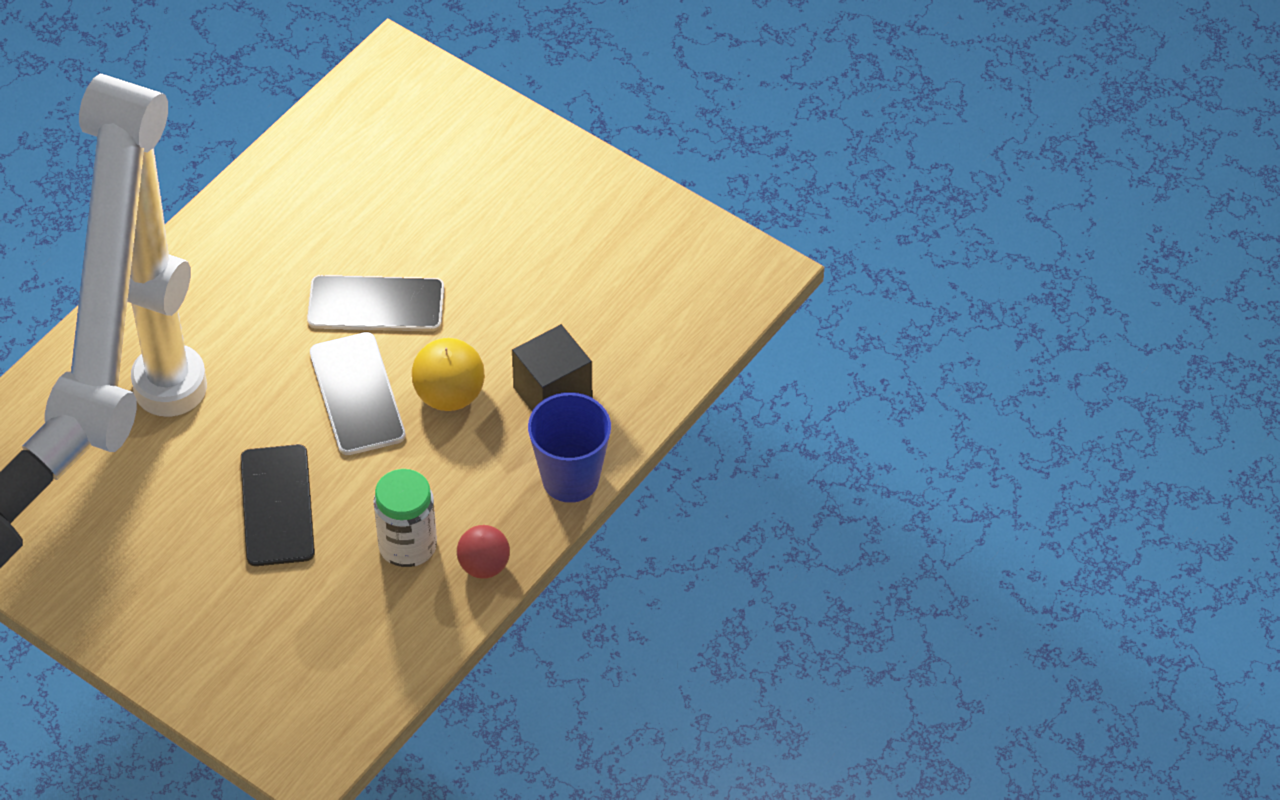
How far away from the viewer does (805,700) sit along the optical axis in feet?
14.130

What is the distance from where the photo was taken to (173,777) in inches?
166.49

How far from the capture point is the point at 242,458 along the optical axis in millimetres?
3384

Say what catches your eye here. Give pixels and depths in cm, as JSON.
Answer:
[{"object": "phone", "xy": [277, 505], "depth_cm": 334.8}, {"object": "jar", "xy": [405, 518], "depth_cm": 323.5}]

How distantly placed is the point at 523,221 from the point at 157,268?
1.672 ft

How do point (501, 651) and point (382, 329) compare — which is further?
point (501, 651)

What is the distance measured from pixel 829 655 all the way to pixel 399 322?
1102 millimetres

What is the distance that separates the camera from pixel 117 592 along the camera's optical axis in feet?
10.796

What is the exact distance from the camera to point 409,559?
10.804 feet

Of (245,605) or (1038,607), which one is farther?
(1038,607)

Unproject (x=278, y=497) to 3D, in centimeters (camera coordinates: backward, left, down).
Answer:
(-335.4, 38.9, 10.5)

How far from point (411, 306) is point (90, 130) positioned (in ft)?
1.762

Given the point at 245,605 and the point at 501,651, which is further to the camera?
the point at 501,651

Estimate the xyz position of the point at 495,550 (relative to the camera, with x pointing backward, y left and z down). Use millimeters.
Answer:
(-3265, 152, 158)

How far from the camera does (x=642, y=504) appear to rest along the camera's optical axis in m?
4.499

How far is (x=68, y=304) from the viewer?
15.449 ft

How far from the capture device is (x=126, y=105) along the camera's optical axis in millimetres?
3062

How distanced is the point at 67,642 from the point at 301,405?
38.1 cm
